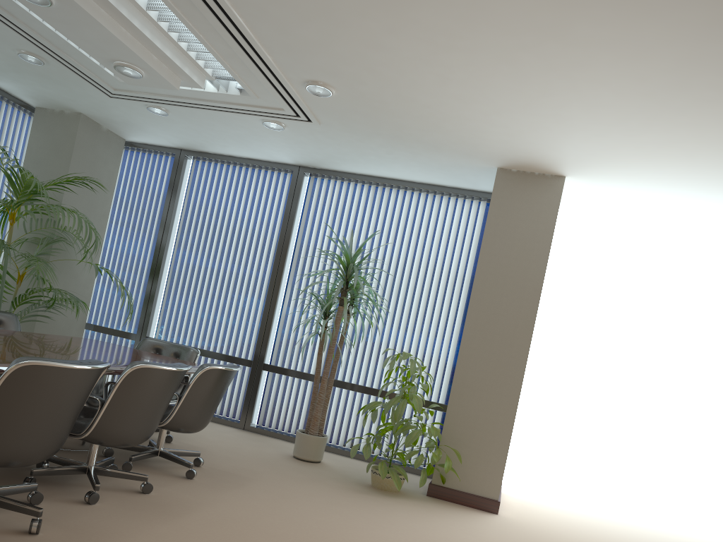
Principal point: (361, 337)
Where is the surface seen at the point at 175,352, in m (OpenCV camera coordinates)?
(-1.76, 0.14, 5.88)

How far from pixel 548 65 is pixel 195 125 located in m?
3.88

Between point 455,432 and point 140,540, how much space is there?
3127 millimetres

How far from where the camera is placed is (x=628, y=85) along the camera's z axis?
3.68 m

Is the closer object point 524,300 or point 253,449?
point 524,300

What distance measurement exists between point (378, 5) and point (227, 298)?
4.42 m

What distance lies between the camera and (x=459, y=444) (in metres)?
5.58

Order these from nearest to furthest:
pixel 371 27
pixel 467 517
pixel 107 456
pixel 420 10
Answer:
pixel 420 10 < pixel 371 27 < pixel 107 456 < pixel 467 517

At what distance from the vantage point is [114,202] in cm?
773

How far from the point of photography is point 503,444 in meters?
5.49

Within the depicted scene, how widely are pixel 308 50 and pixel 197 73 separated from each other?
3.86 ft

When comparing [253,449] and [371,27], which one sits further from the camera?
[253,449]

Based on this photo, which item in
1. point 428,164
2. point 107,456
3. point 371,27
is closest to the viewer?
point 371,27

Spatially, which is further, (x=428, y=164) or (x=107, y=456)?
(x=428, y=164)

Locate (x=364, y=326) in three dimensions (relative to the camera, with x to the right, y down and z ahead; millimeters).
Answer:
(35, -119, 6851)

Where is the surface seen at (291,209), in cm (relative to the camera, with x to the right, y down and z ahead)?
(-78, -144, 700)

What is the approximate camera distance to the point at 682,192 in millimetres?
5284

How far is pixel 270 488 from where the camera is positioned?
186 inches

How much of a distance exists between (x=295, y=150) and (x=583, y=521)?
4.67m

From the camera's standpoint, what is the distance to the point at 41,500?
3.38 meters

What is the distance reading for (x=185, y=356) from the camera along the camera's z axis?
19.0ft

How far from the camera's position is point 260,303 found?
282 inches

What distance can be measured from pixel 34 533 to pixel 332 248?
15.1 feet
